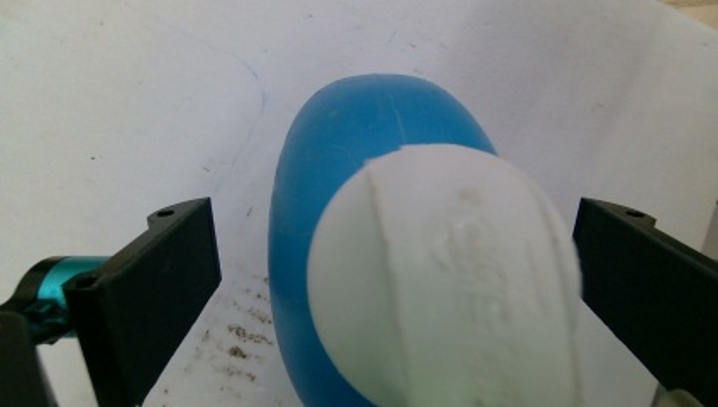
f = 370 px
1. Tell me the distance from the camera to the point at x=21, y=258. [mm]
217
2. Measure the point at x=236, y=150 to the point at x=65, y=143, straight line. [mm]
107
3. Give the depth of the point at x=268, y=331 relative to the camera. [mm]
218
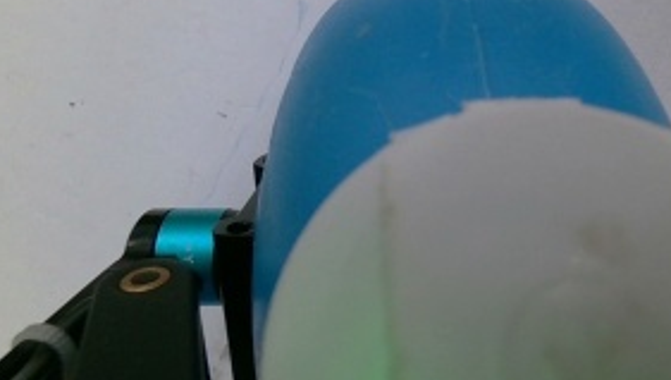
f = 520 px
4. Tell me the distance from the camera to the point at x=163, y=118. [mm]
243
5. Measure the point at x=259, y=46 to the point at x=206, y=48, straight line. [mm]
24
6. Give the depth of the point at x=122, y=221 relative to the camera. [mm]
241
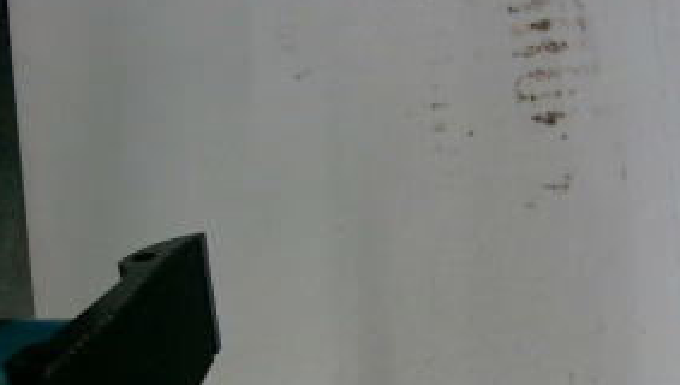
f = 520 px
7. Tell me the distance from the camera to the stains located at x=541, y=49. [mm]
247
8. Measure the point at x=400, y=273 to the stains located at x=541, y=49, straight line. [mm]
128
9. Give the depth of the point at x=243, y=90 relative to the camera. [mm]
246
